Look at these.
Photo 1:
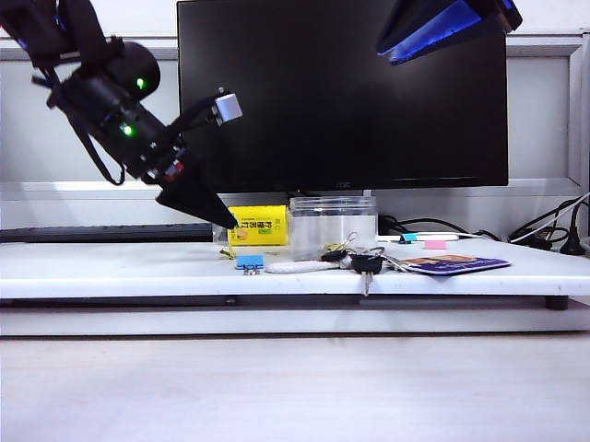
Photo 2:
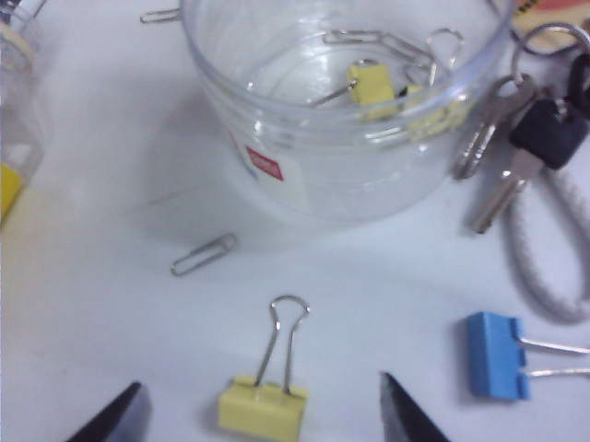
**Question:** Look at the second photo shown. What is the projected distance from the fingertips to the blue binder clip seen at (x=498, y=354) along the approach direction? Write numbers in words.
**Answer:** Three centimetres

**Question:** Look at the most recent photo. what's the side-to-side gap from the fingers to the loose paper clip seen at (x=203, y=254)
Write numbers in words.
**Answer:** Left: three centimetres

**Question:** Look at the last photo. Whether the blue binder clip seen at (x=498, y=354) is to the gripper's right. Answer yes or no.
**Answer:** Yes

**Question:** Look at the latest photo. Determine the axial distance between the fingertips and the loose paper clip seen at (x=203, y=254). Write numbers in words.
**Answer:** Seven centimetres

